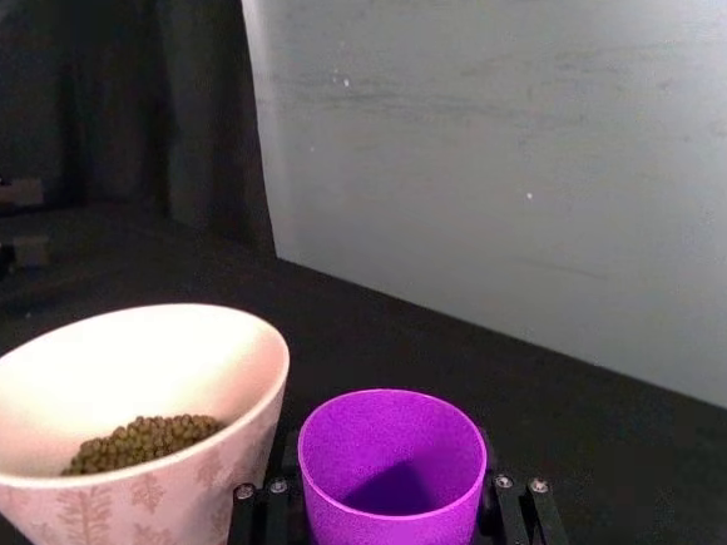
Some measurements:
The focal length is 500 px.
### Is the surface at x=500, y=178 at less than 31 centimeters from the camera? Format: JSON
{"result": false}

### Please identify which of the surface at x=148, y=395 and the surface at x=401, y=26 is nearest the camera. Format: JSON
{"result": "surface at x=148, y=395"}

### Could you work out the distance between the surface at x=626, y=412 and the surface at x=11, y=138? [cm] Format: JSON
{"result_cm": 87.2}

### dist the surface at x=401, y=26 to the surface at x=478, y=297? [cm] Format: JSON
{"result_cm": 41.9}

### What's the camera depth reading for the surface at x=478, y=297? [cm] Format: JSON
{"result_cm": 77.0}

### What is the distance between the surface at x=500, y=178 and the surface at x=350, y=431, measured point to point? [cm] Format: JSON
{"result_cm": 58.6}

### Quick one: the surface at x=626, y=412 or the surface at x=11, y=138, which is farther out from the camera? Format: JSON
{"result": "surface at x=11, y=138"}

